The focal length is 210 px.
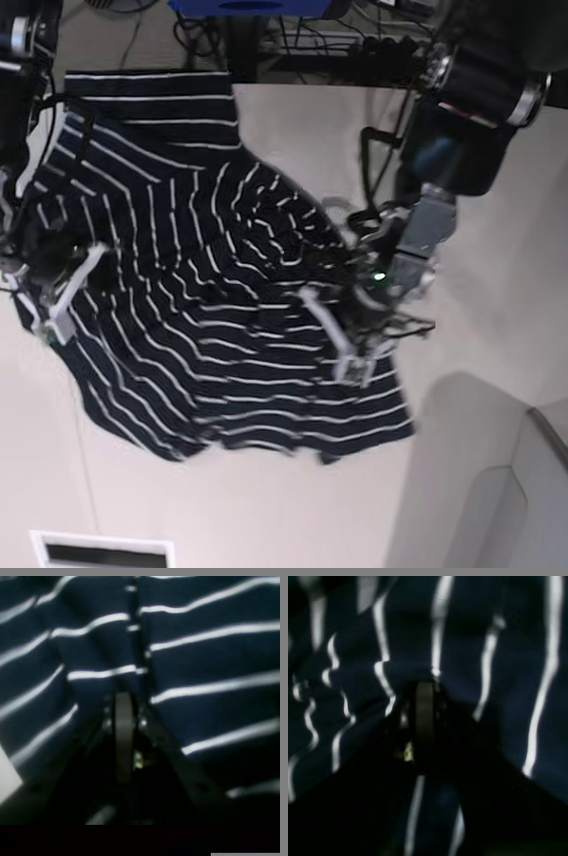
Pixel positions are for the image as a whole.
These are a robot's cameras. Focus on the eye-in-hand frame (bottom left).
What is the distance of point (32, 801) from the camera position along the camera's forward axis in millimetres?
55

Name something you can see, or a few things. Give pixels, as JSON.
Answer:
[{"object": "t-shirt", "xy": [218, 672]}]

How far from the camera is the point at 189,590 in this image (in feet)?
0.463

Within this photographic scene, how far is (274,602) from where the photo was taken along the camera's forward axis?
5.39 inches

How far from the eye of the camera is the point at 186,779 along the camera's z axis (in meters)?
0.065

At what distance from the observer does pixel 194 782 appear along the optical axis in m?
0.064

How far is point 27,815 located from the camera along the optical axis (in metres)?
0.050

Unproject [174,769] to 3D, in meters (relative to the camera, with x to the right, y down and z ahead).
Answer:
(0.011, 0.017, 0.069)

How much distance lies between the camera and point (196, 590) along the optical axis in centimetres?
14.1

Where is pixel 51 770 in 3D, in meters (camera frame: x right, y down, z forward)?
(-0.029, 0.018, 0.066)

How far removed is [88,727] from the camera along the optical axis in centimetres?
9.0
